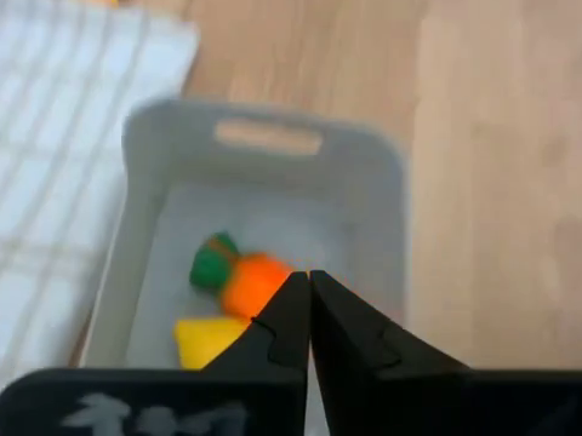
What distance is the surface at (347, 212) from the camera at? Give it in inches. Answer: 10.2in.
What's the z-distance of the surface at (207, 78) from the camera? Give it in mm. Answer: 286mm.
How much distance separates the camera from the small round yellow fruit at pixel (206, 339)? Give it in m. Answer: 0.192m.
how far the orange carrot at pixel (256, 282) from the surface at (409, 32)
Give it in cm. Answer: 25.2cm.
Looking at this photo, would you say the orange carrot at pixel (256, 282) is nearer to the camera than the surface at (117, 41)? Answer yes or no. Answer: Yes.
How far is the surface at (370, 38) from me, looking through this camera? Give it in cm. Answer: 32.0cm.
